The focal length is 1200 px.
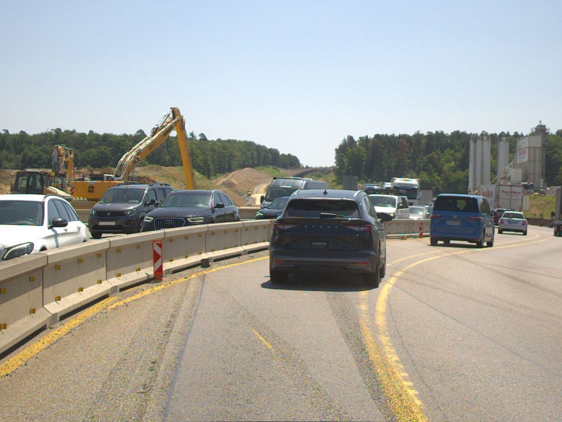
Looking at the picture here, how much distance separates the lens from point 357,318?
49.0ft

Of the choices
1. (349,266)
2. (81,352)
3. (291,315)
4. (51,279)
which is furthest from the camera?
(349,266)

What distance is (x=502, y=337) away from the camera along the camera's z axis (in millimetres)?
13443

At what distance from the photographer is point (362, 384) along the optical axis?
9640 mm

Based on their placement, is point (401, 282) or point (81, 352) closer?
point (81, 352)

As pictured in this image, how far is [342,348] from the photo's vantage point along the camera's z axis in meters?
11.9

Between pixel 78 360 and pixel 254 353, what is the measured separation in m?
1.66

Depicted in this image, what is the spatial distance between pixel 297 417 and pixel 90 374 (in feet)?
7.87

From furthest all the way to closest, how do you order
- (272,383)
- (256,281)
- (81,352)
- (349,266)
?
(256,281), (349,266), (81,352), (272,383)

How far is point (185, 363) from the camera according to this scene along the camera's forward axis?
10.5 m

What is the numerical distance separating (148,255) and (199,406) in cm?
1117

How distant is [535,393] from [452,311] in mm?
6759

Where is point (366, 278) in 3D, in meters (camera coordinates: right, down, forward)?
(1.36, 1.06, 19.16)

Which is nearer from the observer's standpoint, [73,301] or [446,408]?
[446,408]

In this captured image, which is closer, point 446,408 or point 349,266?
point 446,408

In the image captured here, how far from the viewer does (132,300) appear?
16.5 meters

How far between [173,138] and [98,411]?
7040cm

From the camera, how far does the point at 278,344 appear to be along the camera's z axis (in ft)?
39.4

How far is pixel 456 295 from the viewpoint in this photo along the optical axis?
19121 millimetres

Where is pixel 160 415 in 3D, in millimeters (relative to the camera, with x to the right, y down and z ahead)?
(-807, 1359, 8050)

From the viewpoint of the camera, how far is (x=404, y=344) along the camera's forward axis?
12.3 meters

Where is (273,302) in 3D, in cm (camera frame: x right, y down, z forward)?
(-11, 126, 1665)

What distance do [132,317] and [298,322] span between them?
1998 mm
